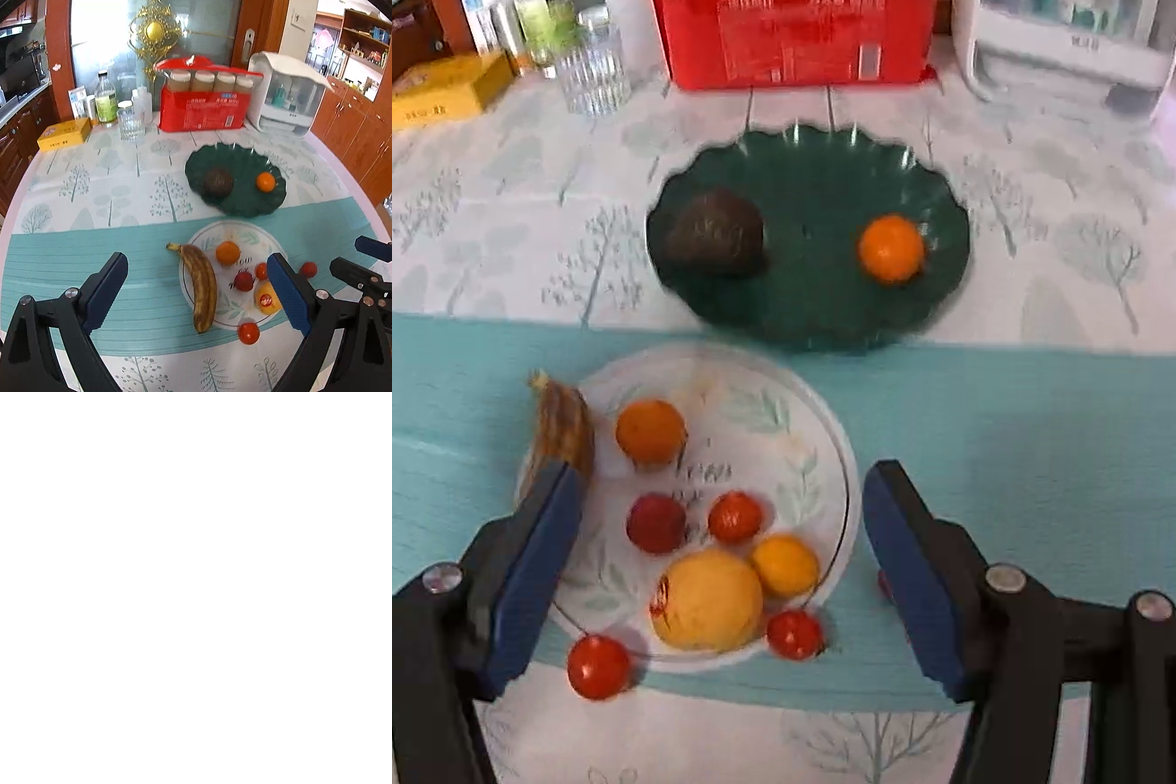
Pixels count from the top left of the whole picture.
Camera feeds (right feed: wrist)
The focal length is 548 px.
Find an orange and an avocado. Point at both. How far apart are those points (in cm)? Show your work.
Orange: at (890, 247), depth ≈ 35.3 cm
Avocado: at (715, 234), depth ≈ 35.7 cm
Difference across the image ≈ 11.8 cm
Depth difference = 35.7 − 35.3 = 0.4 cm
Total distance = √(difference across the image² + depth difference²) = √(11.8² + 0.4²) = 11.8 cm
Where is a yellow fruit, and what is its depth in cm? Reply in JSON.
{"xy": [707, 598], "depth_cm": 22.5}
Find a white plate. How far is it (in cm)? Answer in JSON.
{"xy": [792, 418], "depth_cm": 32.7}
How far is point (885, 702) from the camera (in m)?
0.221
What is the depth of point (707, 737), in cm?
22.0
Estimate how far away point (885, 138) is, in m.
0.488
